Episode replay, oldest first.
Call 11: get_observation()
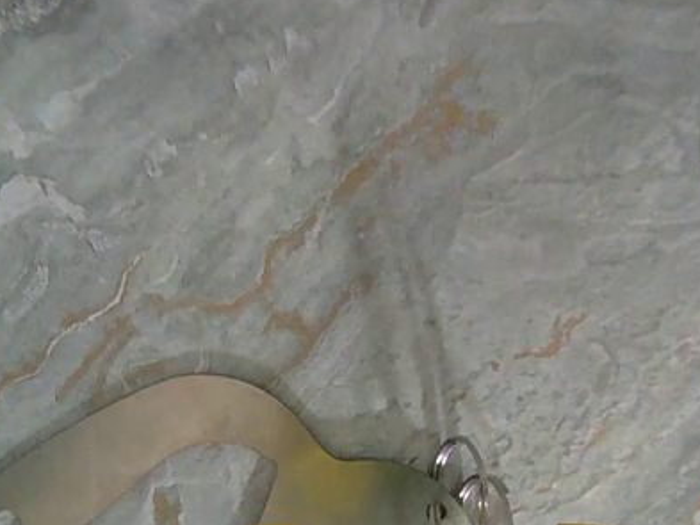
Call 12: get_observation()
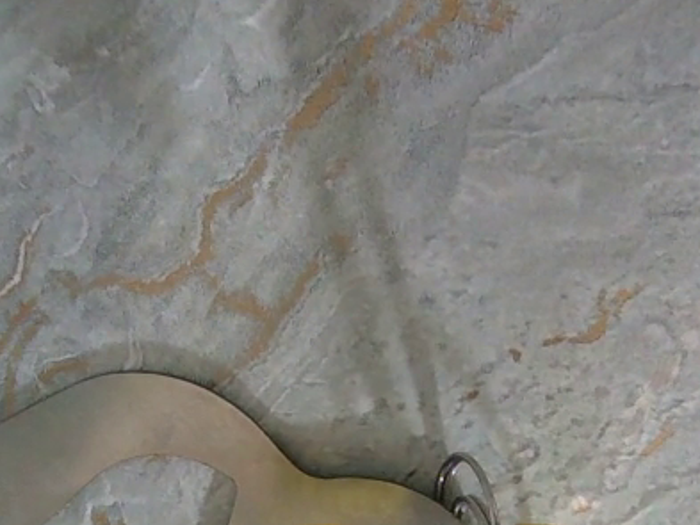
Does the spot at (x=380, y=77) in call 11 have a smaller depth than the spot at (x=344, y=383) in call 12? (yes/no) no
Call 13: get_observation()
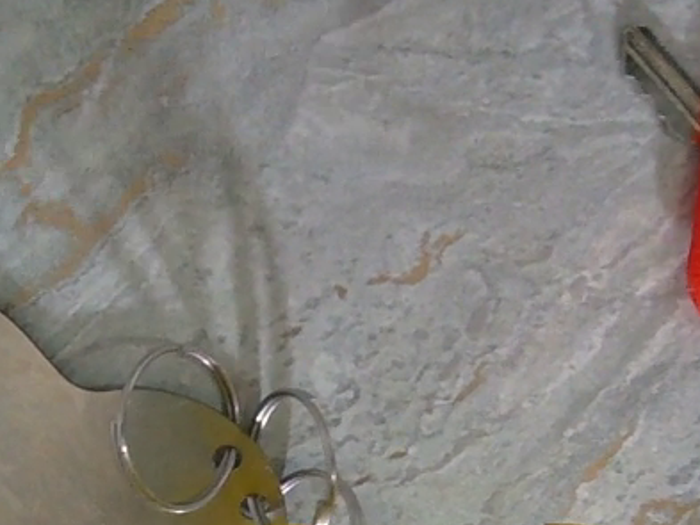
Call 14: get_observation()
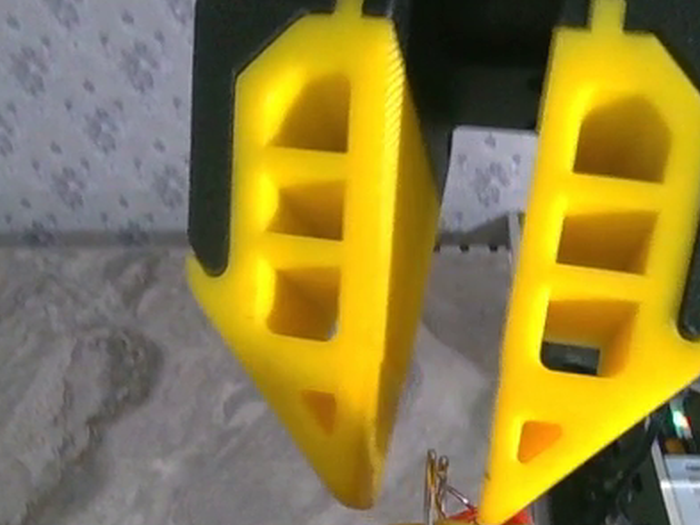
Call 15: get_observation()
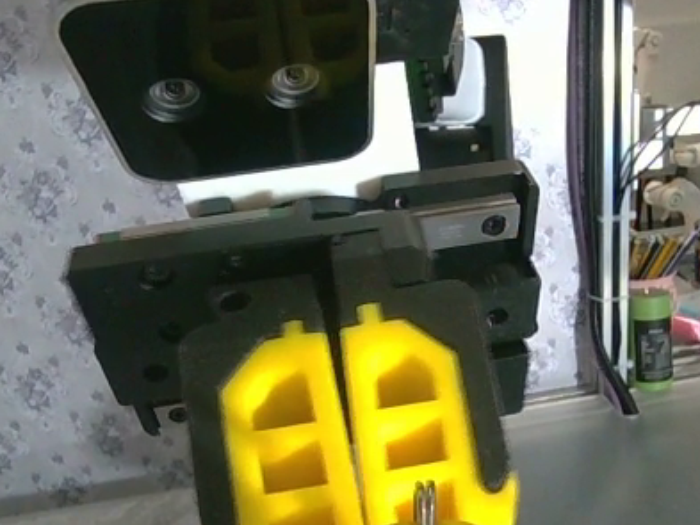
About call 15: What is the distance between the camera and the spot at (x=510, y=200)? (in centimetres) 15.8
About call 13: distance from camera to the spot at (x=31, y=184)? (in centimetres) 10.2
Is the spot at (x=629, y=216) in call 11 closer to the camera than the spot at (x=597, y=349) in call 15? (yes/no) yes
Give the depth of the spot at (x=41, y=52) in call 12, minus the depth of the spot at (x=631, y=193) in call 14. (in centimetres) 2.3
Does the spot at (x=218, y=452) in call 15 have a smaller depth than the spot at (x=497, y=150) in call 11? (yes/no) yes
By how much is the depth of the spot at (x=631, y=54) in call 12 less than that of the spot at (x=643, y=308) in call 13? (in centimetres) 2.1
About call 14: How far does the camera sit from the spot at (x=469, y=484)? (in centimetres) 44.2
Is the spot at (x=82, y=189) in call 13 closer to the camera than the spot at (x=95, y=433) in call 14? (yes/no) yes
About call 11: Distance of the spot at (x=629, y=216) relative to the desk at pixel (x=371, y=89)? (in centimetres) 5.6
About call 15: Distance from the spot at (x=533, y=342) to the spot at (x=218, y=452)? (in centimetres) 69.0
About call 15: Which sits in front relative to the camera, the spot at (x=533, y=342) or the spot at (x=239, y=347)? spot at (x=239, y=347)
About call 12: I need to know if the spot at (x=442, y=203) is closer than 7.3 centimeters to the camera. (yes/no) no
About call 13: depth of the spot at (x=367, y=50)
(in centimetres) 10.5
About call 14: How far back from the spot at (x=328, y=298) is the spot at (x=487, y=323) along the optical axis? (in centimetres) 48.2
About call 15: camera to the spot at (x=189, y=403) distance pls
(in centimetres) 12.1
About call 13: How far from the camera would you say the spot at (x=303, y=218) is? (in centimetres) 10.6
